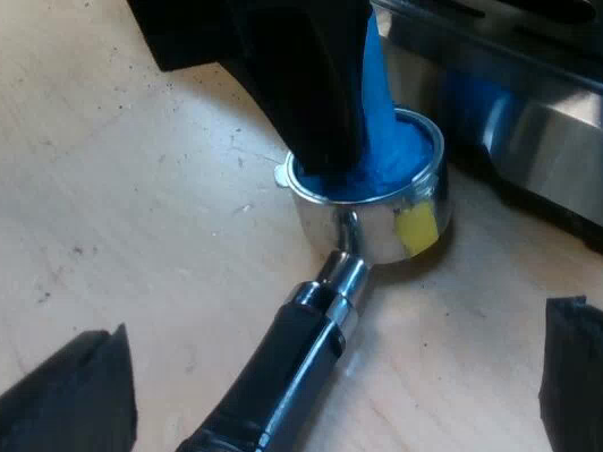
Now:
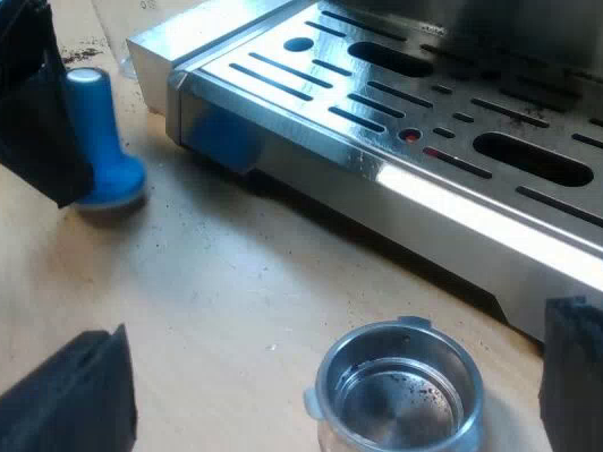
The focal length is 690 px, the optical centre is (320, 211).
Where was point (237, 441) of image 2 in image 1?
[210, 299]
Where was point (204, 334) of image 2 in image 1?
[173, 196]
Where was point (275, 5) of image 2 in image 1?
out of view
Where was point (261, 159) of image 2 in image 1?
hidden
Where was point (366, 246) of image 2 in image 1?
hidden
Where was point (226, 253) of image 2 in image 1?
[195, 114]
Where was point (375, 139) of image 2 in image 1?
out of view
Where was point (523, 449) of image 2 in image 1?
[510, 301]
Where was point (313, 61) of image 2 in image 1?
out of view
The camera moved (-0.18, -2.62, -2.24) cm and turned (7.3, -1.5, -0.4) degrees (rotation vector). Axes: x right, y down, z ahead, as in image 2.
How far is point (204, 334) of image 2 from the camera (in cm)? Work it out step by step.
In image 1: (173, 196)
Lens distortion: small
Corrected for the turn = (173, 196) rotated by (-7.3, 1.5, 0.4) degrees = (191, 283)
Parallax in y = 283 - 334 = -51 px
Pixels from centre = 283 - 211 = 72 px
Depth = (focal length · move down - pixels from centre · move ahead) / parallax = (690 · (-2.62) - 72 · (-2.24)) / (-51) = (-1807.8 - (-161.28)) / (-51) = -1646.52 / (-51) = 32.3 cm
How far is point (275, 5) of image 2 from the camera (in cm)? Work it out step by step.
In image 1: out of view, so can't triangulate
Depth by eye ≈ 46.9 cm
